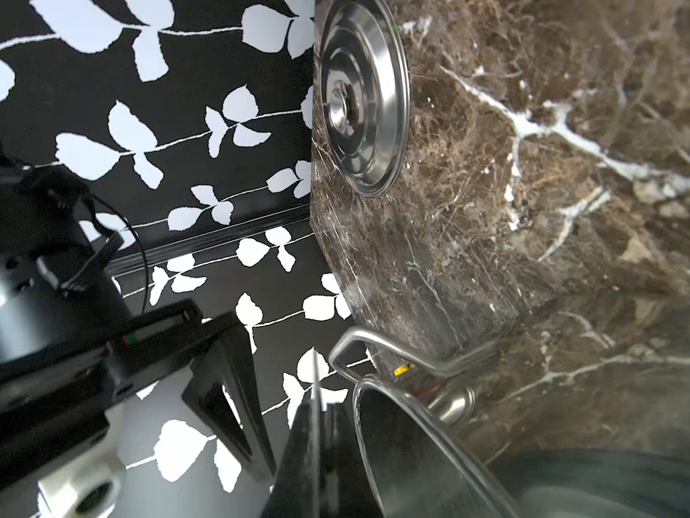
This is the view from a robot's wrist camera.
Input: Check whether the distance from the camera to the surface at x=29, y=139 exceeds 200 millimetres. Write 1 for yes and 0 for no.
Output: 1
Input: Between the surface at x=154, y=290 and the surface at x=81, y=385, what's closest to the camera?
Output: The surface at x=81, y=385.
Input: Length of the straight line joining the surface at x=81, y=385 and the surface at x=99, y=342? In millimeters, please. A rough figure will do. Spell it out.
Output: Eighteen millimetres.
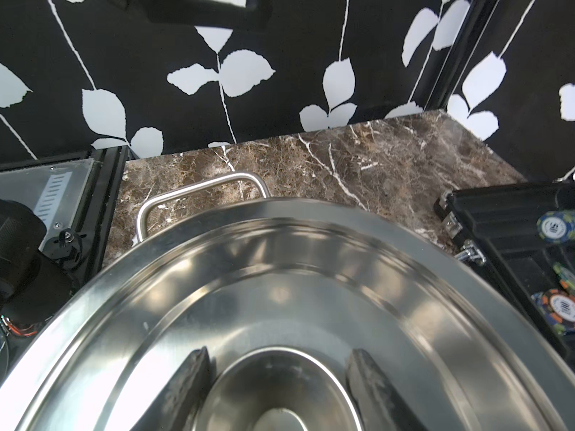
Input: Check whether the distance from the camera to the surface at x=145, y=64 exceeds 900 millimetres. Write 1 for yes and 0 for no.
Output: 0
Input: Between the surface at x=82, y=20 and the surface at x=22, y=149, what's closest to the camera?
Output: The surface at x=82, y=20.
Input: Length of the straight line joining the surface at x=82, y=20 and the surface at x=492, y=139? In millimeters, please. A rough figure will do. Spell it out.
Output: Seven hundred thirty-seven millimetres.
